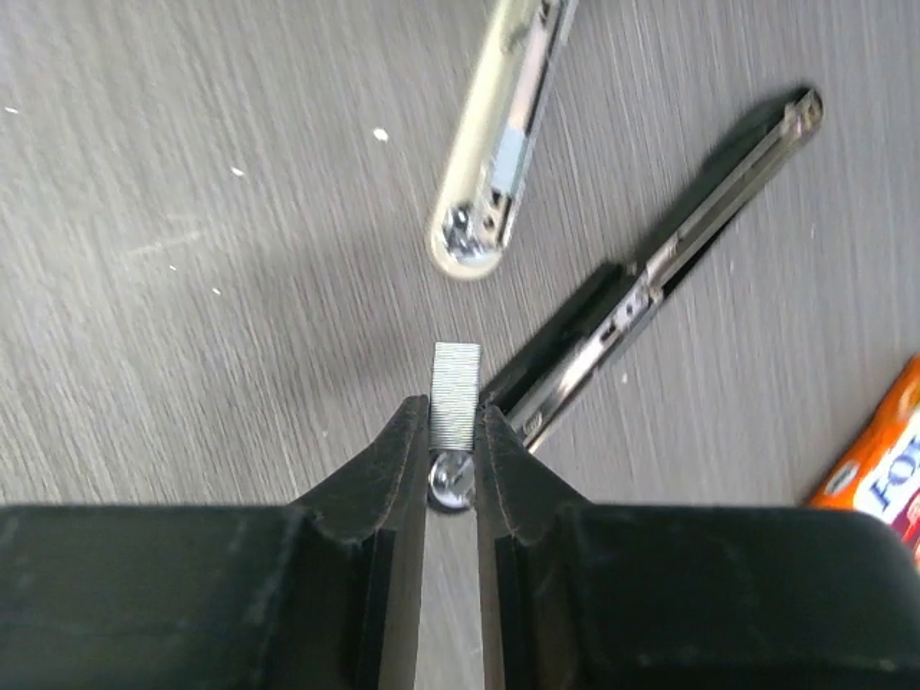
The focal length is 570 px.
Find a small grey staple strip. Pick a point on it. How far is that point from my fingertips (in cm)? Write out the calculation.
Where the fingertips would meet: pixel (451, 412), depth ≈ 14.9 cm
Small grey staple strip: pixel (454, 373), depth ≈ 14.6 cm
Forward = object depth - fingertip depth = 14.6 - 14.9 = -0.3 cm
Right of the fingertips ≈ 0.1 cm
Down from the fingertips ≈ -1.1 cm
Total distance = √(forward² + right² + down²) = √((-0.3)² + 0.1² + (-1.1)²) = 1.1 cm
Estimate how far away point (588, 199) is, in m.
0.282
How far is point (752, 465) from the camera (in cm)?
33.7
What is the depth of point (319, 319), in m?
0.246
